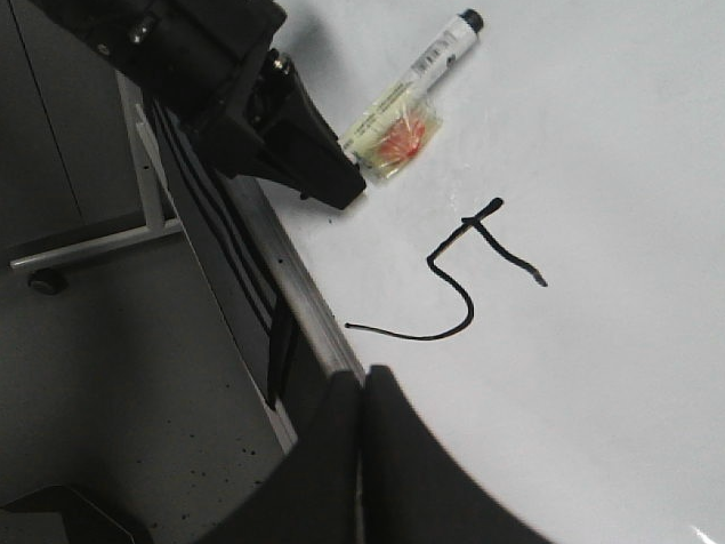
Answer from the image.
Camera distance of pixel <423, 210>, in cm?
29.8cm.
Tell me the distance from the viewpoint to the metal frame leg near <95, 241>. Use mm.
1296mm.
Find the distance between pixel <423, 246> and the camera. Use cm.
29.5cm.
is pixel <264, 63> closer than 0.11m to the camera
No.
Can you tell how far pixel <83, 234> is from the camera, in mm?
1283mm.
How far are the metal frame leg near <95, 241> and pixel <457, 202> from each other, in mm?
1206mm.
